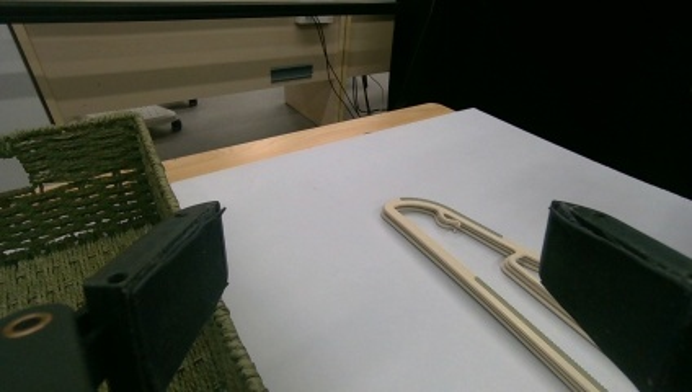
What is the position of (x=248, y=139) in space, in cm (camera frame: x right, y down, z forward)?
(-49.2, -28.6, 178.7)

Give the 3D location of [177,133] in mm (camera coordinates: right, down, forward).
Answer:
(-862, -321, 1795)

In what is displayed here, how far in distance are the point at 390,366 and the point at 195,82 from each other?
138.9cm

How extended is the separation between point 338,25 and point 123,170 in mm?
1464

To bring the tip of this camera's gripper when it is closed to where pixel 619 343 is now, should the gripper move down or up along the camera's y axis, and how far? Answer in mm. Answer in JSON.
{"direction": "down", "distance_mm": 23}

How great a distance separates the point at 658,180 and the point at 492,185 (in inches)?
27.72

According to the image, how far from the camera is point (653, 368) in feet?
0.215

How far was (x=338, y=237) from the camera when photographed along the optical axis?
0.379 metres

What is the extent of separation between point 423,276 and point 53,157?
1.123 ft

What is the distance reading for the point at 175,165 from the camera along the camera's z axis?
0.500 m

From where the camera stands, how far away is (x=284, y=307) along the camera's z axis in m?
0.301

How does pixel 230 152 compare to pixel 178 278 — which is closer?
pixel 178 278

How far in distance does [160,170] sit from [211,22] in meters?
1.275

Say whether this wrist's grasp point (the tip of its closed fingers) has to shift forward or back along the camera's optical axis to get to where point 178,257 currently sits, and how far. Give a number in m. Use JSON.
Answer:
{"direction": "back", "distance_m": 0.043}

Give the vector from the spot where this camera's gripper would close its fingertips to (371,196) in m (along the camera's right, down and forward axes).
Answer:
(0.022, -0.007, 0.333)

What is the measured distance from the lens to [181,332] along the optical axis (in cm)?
7.2

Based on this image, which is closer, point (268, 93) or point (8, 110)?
point (8, 110)

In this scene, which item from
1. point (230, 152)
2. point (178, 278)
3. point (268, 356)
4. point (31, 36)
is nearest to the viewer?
point (178, 278)

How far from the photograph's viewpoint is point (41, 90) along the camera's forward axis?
1.102m

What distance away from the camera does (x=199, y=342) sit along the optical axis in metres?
0.261

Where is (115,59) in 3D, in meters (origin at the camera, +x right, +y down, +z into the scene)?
(-0.780, -0.461, 1.184)

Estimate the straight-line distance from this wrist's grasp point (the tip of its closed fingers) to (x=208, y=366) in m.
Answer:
0.206

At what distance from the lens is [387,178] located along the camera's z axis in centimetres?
48.6

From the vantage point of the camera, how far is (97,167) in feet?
1.038

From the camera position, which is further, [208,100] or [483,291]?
[208,100]

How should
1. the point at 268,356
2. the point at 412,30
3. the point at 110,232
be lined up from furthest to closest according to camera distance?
the point at 412,30 > the point at 110,232 > the point at 268,356

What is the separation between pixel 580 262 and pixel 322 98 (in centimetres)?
188.0
